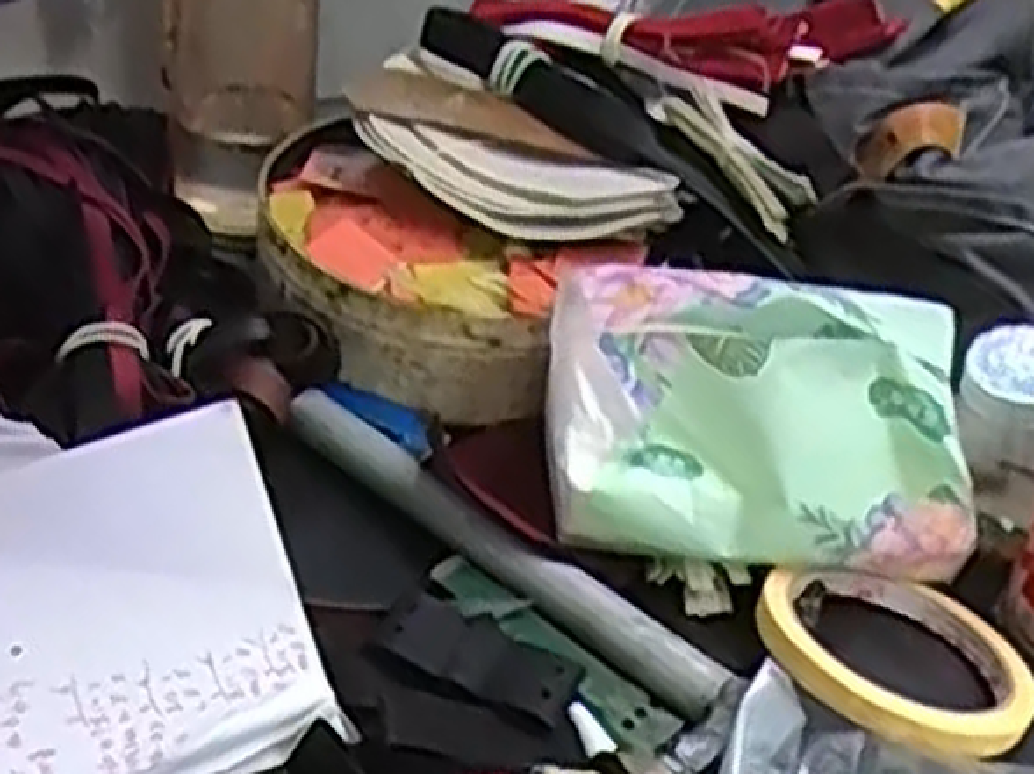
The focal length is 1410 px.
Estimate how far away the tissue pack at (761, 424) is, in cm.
50.3
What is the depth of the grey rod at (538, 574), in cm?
50.3
